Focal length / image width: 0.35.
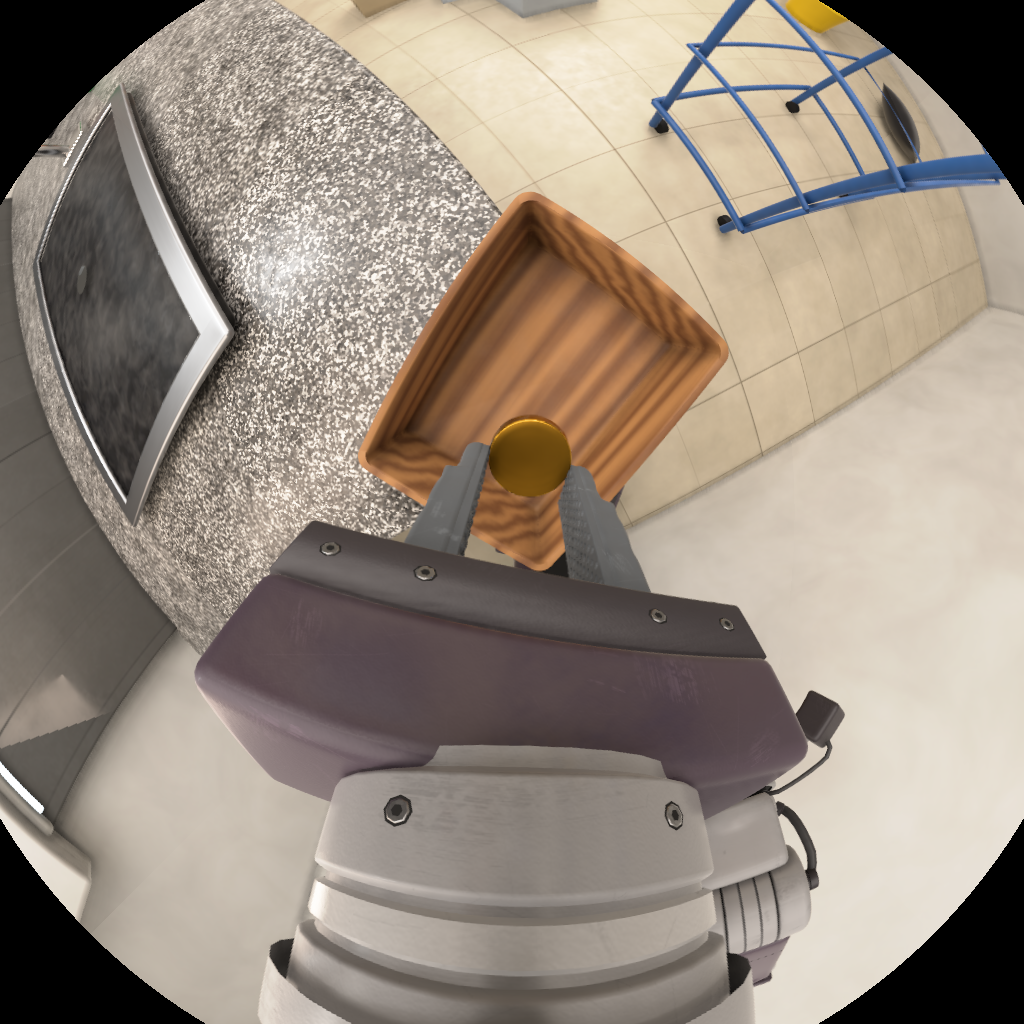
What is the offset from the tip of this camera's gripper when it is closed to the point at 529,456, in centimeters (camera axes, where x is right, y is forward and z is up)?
(0.2, -0.8, 0.9)

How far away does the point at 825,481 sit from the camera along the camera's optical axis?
1.021 metres

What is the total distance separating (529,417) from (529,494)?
0.040 m

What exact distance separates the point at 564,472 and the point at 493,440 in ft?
0.129

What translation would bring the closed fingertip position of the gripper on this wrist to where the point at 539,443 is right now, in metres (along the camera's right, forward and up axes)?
(0.007, -0.011, 0.015)

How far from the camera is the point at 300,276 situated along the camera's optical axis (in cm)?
37.2

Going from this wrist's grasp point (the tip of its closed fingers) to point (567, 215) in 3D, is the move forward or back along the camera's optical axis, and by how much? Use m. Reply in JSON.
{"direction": "forward", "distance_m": 0.065}

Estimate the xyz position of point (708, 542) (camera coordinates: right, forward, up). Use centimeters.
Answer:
(74.4, 122.0, -11.5)

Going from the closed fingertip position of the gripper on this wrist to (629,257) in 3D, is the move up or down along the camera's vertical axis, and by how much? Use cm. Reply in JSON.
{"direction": "up", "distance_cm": 22.0}

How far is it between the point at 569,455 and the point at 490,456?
0.039 metres

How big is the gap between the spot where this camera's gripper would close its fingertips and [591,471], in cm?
27.3

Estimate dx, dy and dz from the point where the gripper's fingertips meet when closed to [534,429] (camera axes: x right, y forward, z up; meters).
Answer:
(0.004, -0.015, 0.021)

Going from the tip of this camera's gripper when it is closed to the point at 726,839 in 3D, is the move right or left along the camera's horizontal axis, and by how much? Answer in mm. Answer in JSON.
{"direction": "right", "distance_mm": 106}

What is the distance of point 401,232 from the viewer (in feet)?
1.149

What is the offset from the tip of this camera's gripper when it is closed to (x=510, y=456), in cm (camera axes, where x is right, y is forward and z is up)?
(-0.8, -0.8, 0.9)

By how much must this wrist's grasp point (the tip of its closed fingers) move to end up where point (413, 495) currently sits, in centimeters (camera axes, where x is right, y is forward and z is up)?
(-11.9, 21.3, 0.0)

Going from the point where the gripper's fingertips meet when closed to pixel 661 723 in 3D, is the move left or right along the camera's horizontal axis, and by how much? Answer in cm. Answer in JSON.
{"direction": "right", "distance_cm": 1.7}

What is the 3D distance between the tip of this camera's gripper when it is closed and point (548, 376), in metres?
0.295

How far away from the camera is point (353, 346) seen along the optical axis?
0.426m

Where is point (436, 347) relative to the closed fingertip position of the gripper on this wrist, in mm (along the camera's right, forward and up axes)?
(-88, 170, 159)
